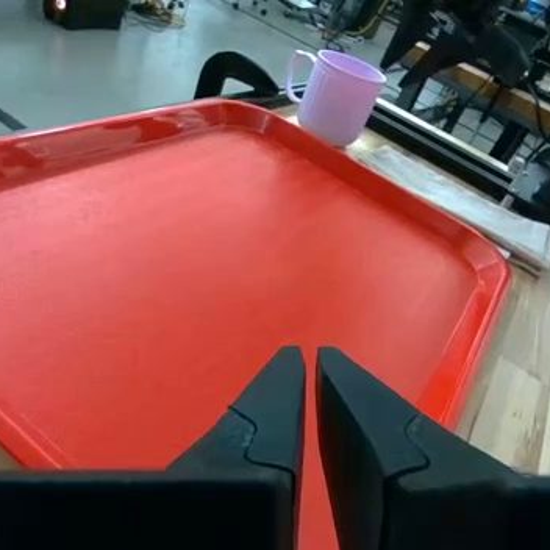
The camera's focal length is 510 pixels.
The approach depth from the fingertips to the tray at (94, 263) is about 8.4 inches.
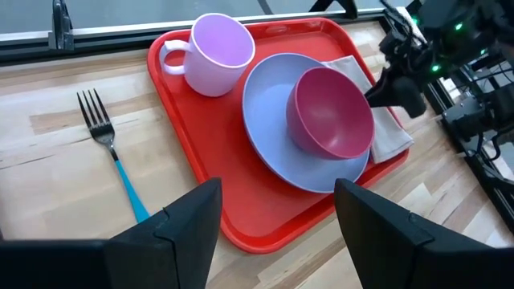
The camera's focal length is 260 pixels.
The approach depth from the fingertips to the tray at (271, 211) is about 9.2 inches.
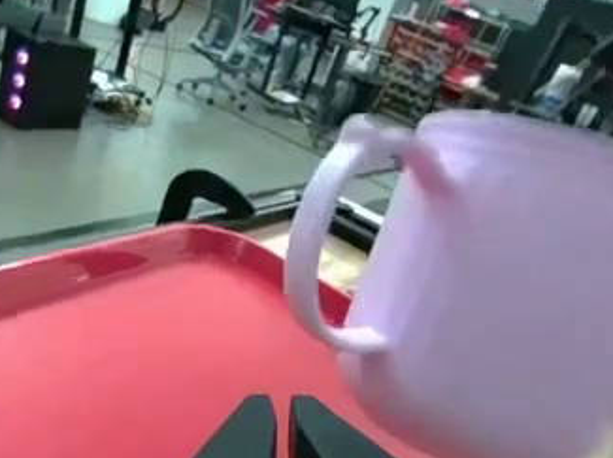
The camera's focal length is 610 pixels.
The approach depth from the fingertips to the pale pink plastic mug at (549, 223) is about 2.1 inches.
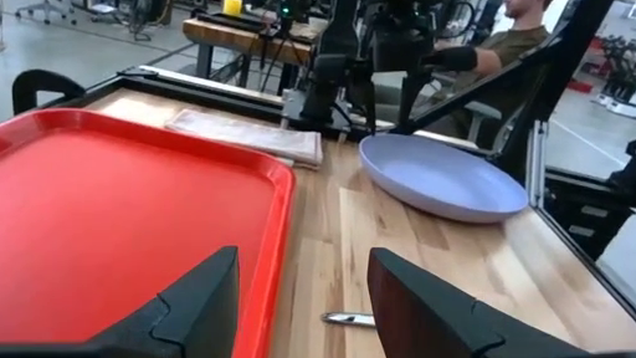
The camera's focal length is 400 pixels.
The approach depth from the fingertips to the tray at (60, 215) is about 10.2 inches.
